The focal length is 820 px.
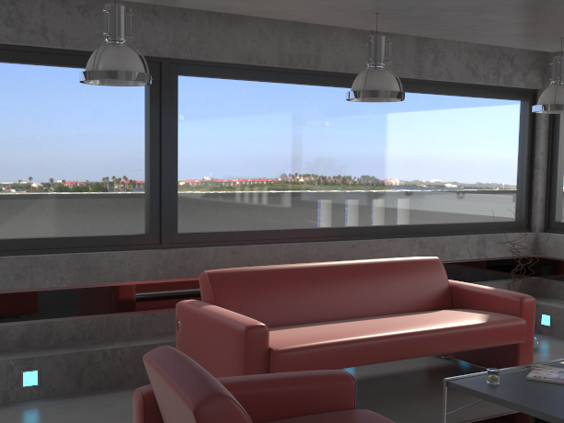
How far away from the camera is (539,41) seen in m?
6.55

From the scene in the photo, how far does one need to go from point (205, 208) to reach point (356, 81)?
1.94m

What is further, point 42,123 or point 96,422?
point 42,123

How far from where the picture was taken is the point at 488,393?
443cm

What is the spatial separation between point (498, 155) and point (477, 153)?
0.30 metres

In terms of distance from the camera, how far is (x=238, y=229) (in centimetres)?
691

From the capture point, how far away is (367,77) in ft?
17.4

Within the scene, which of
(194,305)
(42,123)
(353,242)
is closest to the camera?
(194,305)

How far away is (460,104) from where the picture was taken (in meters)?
8.16

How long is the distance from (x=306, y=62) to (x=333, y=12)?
5.29ft

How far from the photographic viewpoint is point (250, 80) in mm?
6885

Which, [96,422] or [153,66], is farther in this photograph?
[153,66]

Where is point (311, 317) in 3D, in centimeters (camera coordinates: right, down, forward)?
(22, 80, 608)

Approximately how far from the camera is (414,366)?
6.71 metres

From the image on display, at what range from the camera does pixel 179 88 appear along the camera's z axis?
21.5ft

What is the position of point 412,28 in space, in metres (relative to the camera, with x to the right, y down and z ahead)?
(0.95, -1.32, 6.01)

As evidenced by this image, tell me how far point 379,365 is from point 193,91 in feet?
8.90

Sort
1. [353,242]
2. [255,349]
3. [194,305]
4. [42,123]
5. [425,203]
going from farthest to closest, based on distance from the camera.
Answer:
1. [425,203]
2. [353,242]
3. [42,123]
4. [194,305]
5. [255,349]

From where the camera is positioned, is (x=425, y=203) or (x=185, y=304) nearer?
(x=185, y=304)

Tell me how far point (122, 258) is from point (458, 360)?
297 cm

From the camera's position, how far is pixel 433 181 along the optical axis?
26.4 ft

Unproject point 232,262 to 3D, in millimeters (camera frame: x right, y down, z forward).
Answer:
(-411, 423, 6724)

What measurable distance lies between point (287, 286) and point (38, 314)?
1.83 meters
